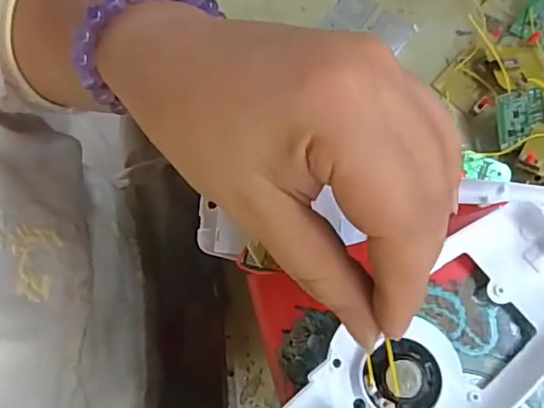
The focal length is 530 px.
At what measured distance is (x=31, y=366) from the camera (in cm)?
25.2

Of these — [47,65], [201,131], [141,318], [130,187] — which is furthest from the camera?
[130,187]

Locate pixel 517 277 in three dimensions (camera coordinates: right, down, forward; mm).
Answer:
(97, 29, 216)

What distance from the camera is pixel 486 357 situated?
214 mm

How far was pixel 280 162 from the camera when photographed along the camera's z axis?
14.4cm

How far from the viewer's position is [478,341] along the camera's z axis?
0.709 ft

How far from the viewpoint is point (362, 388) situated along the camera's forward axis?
20.4cm

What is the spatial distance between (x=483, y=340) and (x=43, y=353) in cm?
20.1

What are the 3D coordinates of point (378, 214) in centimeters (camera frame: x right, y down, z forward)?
(2.7, 0.2, 13.6)

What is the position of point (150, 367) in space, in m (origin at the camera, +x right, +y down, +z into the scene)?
(-0.086, 0.115, 0.380)

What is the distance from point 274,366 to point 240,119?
113 millimetres

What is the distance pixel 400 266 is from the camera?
140 millimetres

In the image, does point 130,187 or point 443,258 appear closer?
point 443,258

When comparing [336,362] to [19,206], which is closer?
[336,362]

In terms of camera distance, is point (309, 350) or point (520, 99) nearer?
point (309, 350)

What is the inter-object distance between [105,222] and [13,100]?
0.367 feet

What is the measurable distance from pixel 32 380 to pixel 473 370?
196 millimetres

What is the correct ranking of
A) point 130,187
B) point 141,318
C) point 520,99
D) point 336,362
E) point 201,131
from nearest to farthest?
point 201,131
point 336,362
point 520,99
point 141,318
point 130,187

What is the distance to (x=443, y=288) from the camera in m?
0.221

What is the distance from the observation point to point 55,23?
0.263 m

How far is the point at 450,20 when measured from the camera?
36.0cm

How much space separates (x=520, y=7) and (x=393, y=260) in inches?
11.55

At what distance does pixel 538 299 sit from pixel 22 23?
26.5 cm
